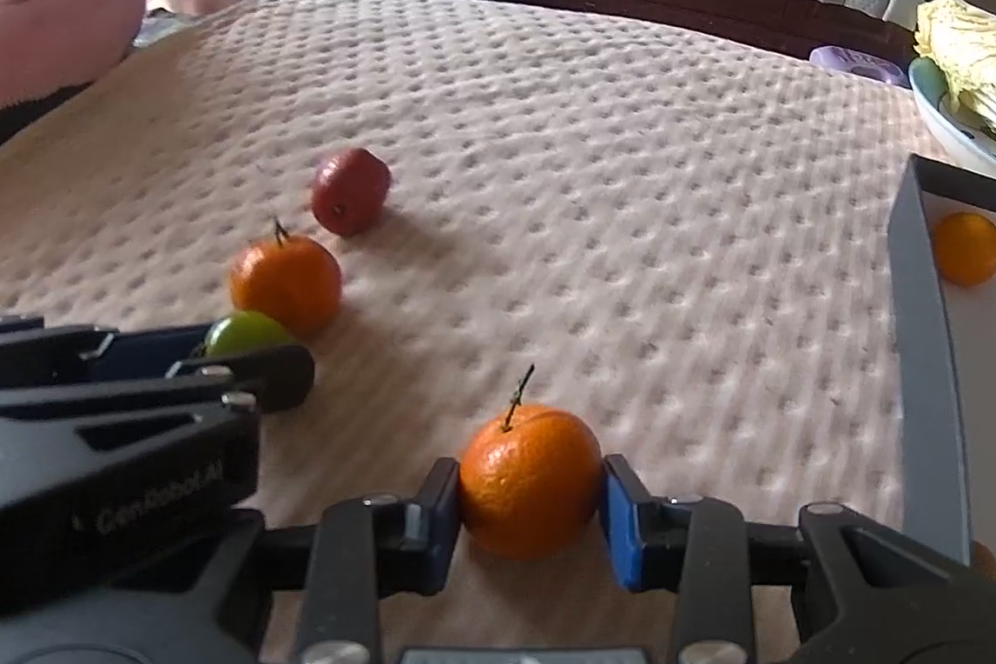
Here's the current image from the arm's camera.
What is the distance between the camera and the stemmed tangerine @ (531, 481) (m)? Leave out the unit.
0.127
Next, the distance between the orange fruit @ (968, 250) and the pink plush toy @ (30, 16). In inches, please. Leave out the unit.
22.6
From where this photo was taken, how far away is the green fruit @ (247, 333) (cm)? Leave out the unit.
18.9
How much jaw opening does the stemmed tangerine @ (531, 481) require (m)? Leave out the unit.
0.031
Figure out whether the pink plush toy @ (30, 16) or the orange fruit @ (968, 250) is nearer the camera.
orange fruit
